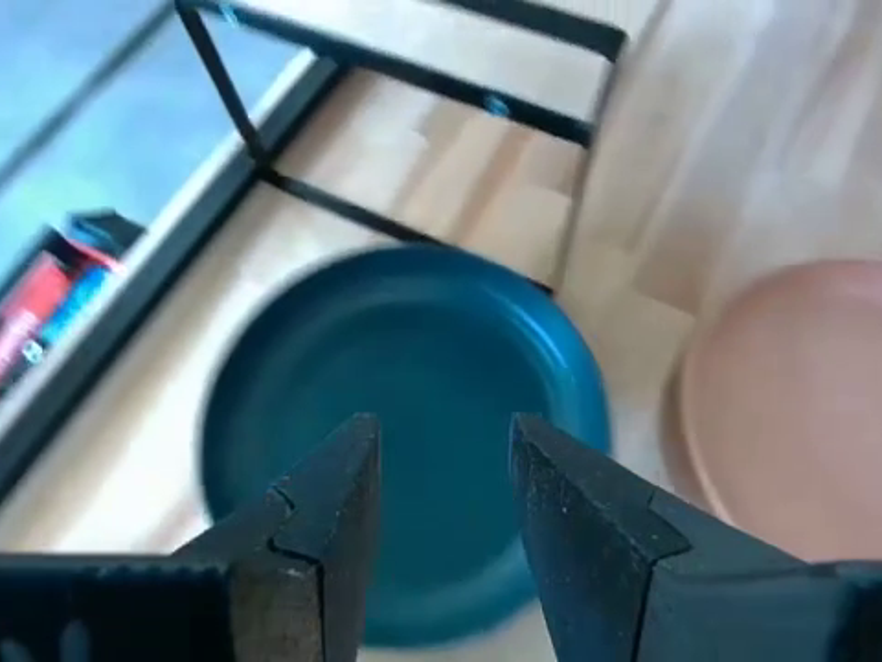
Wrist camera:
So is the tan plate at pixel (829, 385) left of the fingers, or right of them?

right

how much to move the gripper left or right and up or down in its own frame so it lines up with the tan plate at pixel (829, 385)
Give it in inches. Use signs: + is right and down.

[8.3, 2.8]

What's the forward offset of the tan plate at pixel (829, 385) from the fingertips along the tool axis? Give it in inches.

7.1

